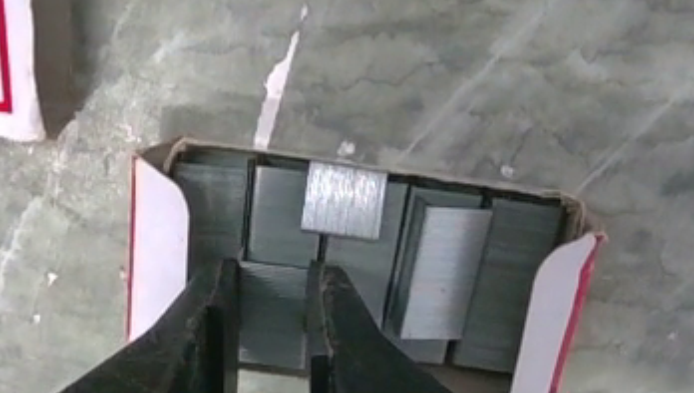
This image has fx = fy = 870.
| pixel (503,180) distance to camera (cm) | 15.7 |
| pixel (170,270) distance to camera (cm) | 14.1 |
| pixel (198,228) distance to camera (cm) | 14.7 |
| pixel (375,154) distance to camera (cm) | 15.4 |
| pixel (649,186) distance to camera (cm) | 15.8 |
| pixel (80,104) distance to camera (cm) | 14.9 |
